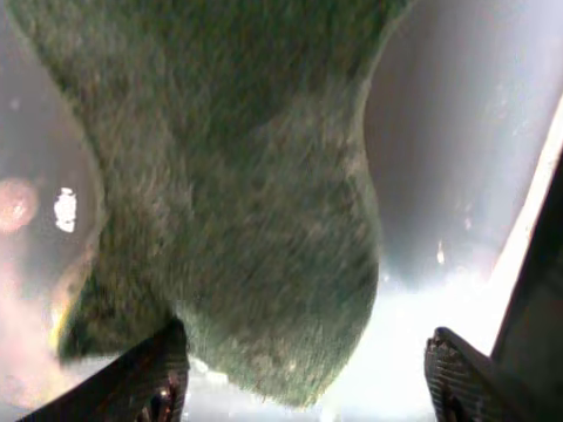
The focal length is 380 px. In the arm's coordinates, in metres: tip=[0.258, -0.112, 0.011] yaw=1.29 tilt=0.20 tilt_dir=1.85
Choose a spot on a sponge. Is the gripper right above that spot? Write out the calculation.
Sponge: pixel (232, 176)
Where the gripper would land: (295, 314)
Error right in the image ~ -0.014 m
Error up in the image ~ 0.045 m
Image right, in the arm's axes = (cos(yaw), sin(yaw)) = (cos(1.29), sin(1.29)) = (0.277, 0.961)
Image up, in the arm's axes = (-sin(yaw), cos(yaw)) = (-0.961, 0.277)
Move = error right * image right + error up * image up = -0.014 * (0.277, 0.961) + 0.045 * (-0.961, 0.277) = (-0.047, -0.001) m
New position = tip + move = (0.258, -0.112) + (-0.047, -0.001) = (0.211, -0.113) m
Length of the move = sqrt((-0.047)**2 + (-0.001)**2) = 0.047 m
Lined up (within 0.02 m)? 0.047 >= 0.02, so no
